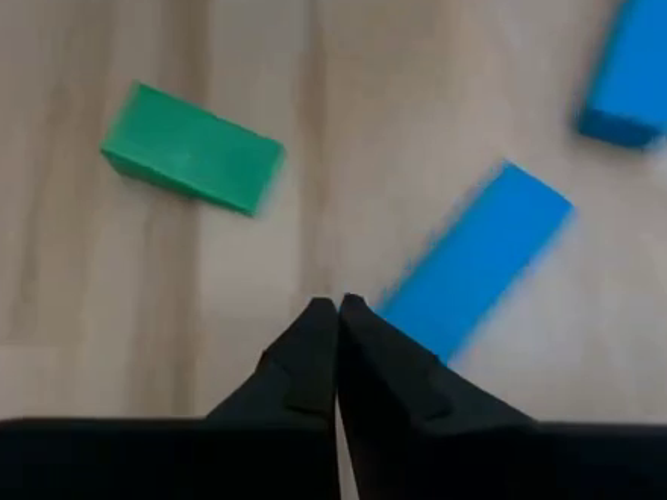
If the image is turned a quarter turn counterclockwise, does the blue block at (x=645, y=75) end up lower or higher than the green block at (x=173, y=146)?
higher

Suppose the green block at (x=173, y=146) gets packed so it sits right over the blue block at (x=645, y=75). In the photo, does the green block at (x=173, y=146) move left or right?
right

